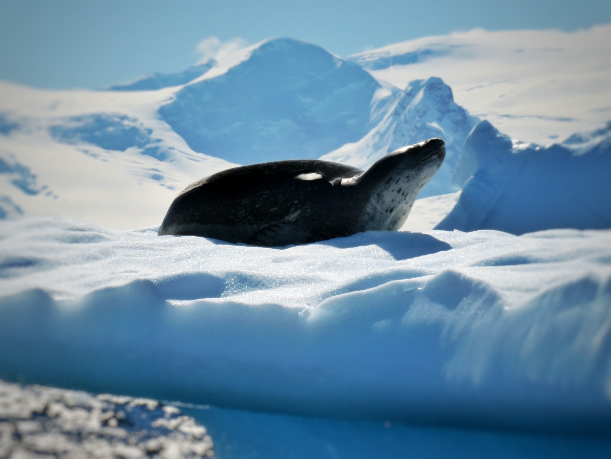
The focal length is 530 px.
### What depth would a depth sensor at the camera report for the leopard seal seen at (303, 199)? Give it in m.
That's 4.24 meters.

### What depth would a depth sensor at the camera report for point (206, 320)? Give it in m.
That's 2.24 meters.

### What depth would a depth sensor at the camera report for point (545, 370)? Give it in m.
That's 1.90 meters.

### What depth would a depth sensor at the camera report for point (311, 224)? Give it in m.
That's 4.15 meters.

